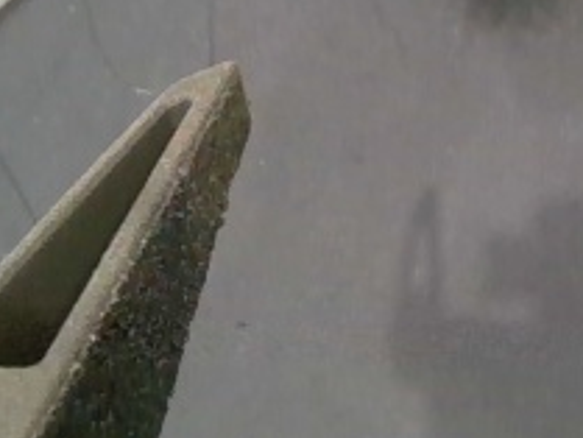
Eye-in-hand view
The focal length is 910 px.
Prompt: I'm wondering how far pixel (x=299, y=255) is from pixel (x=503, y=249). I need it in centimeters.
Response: 7.1 cm

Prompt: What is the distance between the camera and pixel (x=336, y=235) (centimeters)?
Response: 32.1 cm

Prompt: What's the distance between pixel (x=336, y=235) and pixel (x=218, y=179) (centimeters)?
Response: 19.7 cm

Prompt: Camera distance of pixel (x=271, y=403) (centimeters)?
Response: 32.9 cm

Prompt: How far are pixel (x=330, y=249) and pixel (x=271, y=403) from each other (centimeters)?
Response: 5.6 cm

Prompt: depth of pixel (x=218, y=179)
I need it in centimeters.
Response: 12.6 cm

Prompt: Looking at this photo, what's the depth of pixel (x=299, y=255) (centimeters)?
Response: 32.5 cm

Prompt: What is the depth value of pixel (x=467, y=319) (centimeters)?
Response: 30.8 cm

